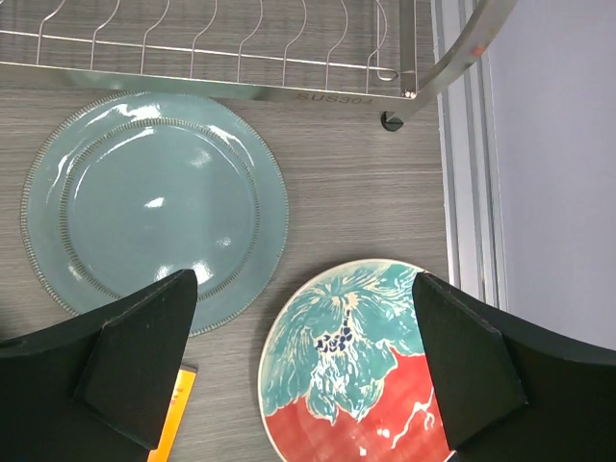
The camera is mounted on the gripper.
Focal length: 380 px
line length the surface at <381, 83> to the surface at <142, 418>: 364mm
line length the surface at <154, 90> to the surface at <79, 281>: 179mm
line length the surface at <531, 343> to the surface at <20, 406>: 92mm
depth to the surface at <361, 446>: 350mm
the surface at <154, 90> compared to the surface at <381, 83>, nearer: The surface at <154, 90>
